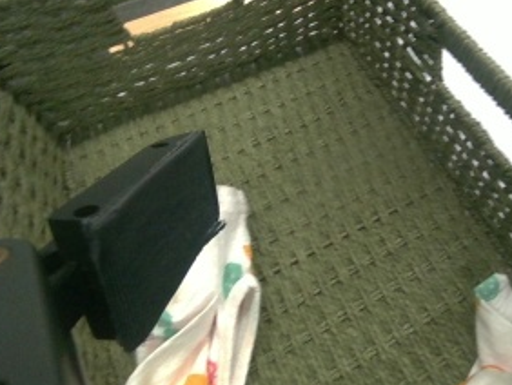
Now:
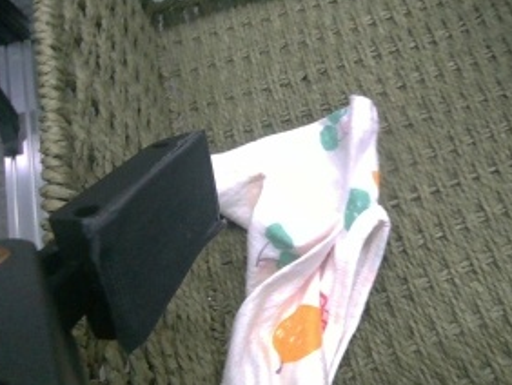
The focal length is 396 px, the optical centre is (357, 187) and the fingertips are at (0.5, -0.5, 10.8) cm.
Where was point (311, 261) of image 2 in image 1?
[192, 333]
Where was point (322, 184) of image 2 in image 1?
[202, 264]
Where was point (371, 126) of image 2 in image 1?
[237, 208]
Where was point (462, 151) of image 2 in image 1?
[332, 215]
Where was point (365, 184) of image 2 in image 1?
[238, 257]
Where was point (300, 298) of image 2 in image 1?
[189, 369]
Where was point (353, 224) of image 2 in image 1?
[229, 294]
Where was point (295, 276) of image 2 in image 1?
[178, 349]
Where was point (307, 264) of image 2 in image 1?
[190, 336]
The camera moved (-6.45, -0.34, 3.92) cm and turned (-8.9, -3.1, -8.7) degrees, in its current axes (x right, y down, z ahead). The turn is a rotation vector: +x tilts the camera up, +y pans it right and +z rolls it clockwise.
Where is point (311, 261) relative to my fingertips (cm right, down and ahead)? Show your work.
In image 1: (192, 333)
Lens distortion: small
Corrected for the turn = (192, 333) rotated by (8.9, 3.1, 8.7) degrees = (208, 241)
Disparity in x = 208 - 311 = -103 px
Pixels from centre = 208 - 357 = -149 px
Depth = (focal length * move right - pixels from centre * move ahead) / disparity = (396 * (-6.45) - (-149) * 3.92) / (-103) = (-2554.2 - (-584.08)) / (-103) = -1970.12 / (-103) = 19.1 cm
Right of the camera = (x - centre x) * depth / focal length = (311 - 357) * 19.1 / 396 = -2.2 cm
Down from the camera = (y - centre y) * depth / focal length = (261 - 187) * 19.1 / 396 = 3.6 cm
From the fingertips = (right, down, depth) - fingertips = (-2.2, 3.6, 19.1) - (0.5, -0.5, 10.8) = (-2.7, 4.1, 8.3) cm
Between the fingers? no
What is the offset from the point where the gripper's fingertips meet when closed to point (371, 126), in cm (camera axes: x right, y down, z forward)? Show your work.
In image 1: (237, 208)
Lens distortion: small
Corrected for the turn = (237, 208) rotated by (8.9, 3.1, 8.7) degrees = (262, 130)
Disparity in x = 262 - 371 = -109 px
Pixels from centre = 262 - 357 = -95 px
Depth = (focal length * move right - pixels from centre * move ahead) / disparity = (396 * (-6.45) - (-95) * 3.92) / (-109) = (-2554.2 - (-372.4)) / (-109) = -2181.8 / (-109) = 20.0 cm
Right of the camera = (x - centre x) * depth / focal length = (371 - 357) * 20.0 / 396 = 0.7 cm
Down from the camera = (y - centre y) * depth / focal length = (126 - 187) * 20.0 / 396 = -3.1 cm
From the fingertips = (right, down, depth) - fingertips = (0.7, -3.1, 20.0) - (0.5, -0.5, 10.8) = (0.2, -2.6, 9.2) cm
Between the fingers? no
